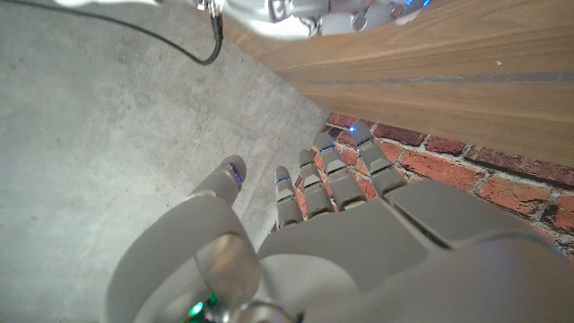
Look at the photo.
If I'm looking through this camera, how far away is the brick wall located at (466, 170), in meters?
Around 0.471 meters.
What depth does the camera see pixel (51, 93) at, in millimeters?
It's about 682 millimeters away.
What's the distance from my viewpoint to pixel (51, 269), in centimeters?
Maybe 84.9 centimeters.
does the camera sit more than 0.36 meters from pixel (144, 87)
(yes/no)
Yes.
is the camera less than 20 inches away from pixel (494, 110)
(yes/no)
Yes.
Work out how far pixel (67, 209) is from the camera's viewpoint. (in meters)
About 0.803 meters.
